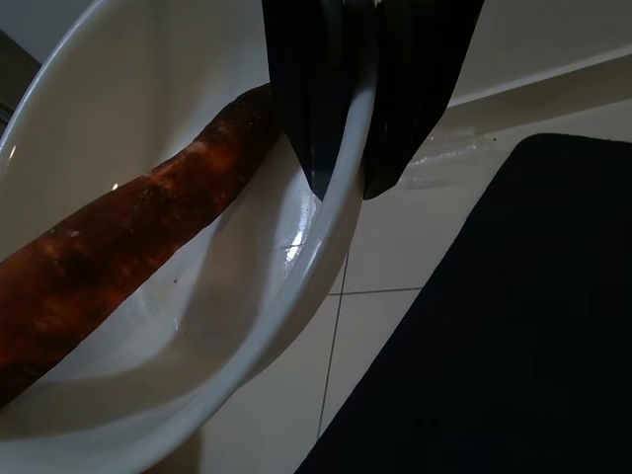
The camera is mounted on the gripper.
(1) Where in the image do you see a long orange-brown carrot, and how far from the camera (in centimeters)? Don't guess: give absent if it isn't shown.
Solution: (119, 258), 9.9 cm
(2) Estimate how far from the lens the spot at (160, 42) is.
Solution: 14.5 cm
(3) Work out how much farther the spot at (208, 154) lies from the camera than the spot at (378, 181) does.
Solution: 3.5 cm
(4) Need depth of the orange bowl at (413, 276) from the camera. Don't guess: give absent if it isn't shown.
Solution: absent
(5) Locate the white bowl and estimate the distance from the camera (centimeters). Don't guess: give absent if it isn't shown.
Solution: (149, 149), 16.0 cm
